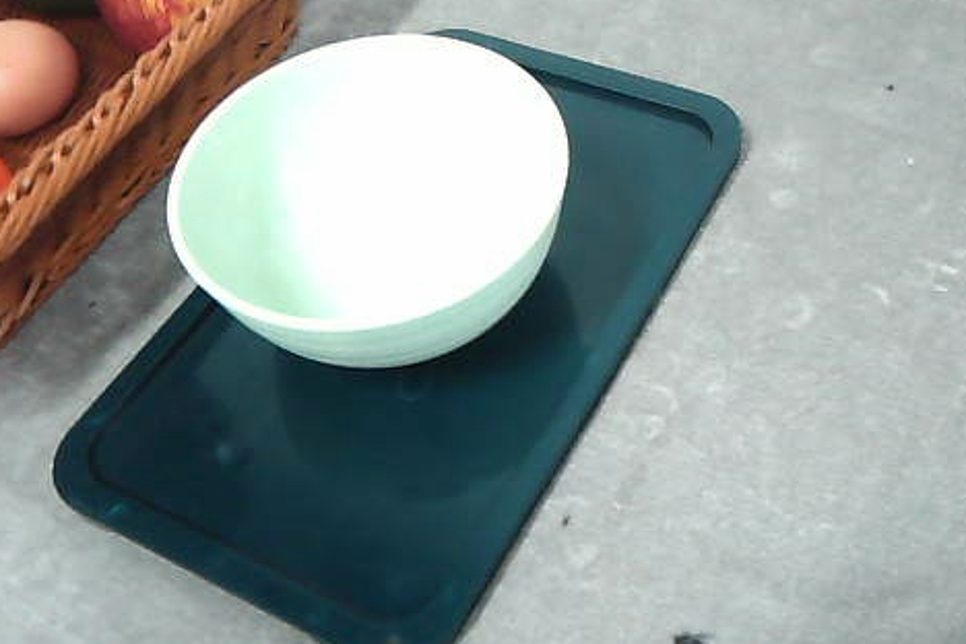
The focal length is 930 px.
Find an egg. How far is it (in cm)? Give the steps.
Location: (7, 77)
Edges: (7, 21), (7, 135)
Size in the image = 135 - 21 = 114 px
Actual size ≈ 4.7 cm
Distance = focal length × actual size / size in the image = 930 × 4.7 / 114 = 38.3 cm
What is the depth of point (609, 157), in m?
0.387
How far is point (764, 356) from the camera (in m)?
0.335
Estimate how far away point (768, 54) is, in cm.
41.4
